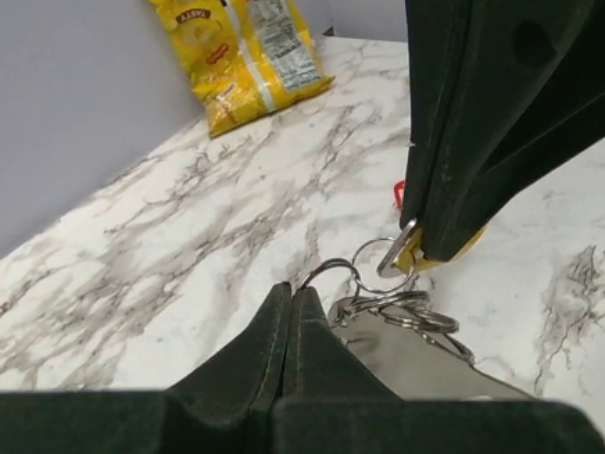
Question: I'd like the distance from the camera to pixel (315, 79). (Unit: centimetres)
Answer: 66.8

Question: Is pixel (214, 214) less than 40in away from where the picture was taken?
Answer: Yes.

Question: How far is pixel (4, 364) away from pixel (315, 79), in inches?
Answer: 17.7

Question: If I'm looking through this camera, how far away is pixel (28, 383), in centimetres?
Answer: 42.3

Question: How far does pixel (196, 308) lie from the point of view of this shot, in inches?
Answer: 17.4

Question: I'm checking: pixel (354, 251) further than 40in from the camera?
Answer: No.

